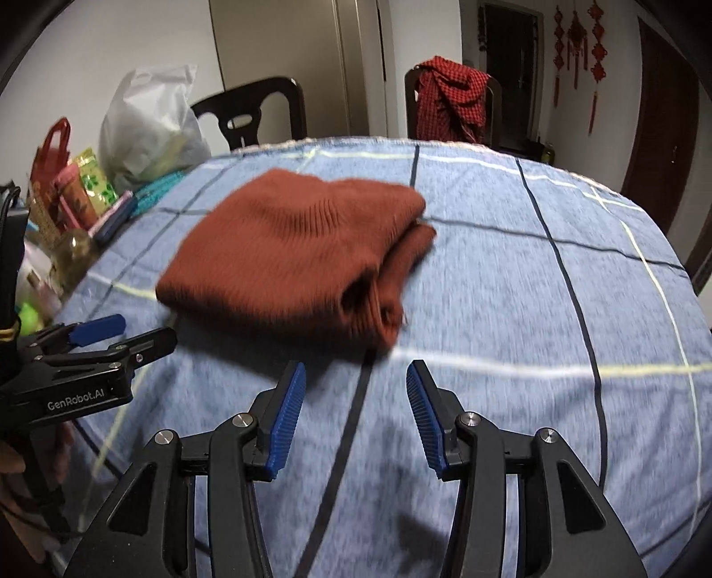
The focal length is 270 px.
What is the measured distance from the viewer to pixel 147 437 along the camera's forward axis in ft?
0.419

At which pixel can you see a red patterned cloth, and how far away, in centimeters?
(450, 102), 77.9 centimeters

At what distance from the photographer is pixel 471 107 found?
776 millimetres

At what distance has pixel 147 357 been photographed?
0.128m

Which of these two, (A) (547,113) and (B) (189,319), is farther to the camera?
(A) (547,113)

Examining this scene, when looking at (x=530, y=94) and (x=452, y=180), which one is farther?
(x=530, y=94)

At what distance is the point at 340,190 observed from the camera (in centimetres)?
22.4

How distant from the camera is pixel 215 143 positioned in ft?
2.243

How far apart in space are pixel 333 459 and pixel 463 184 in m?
0.323

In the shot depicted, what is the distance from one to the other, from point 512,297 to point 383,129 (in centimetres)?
124.4

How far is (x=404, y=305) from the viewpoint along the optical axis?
7.42 inches

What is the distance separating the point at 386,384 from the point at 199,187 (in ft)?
1.431

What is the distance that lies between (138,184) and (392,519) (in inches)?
33.37

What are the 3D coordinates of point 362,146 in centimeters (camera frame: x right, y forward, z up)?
(1.3, 38.6, 23.9)

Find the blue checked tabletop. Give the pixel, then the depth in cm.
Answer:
(512, 289), 19.0 cm

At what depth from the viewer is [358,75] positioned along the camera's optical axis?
2.419 ft

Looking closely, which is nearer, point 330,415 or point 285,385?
point 285,385

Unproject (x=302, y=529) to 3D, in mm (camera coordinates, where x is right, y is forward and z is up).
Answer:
(-25, 97, -114)

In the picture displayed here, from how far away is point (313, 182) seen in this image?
0.259 meters
